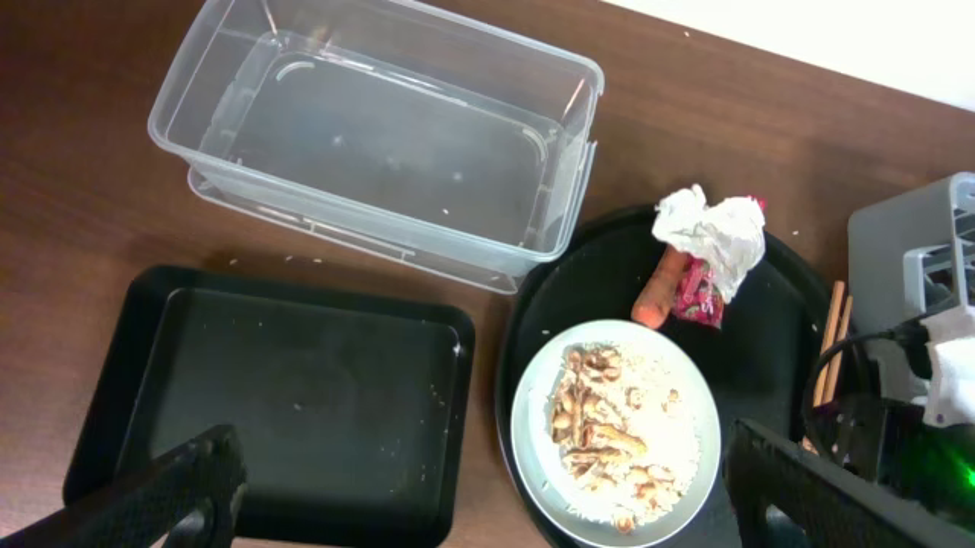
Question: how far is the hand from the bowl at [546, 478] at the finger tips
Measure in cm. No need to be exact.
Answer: About 35 centimeters.

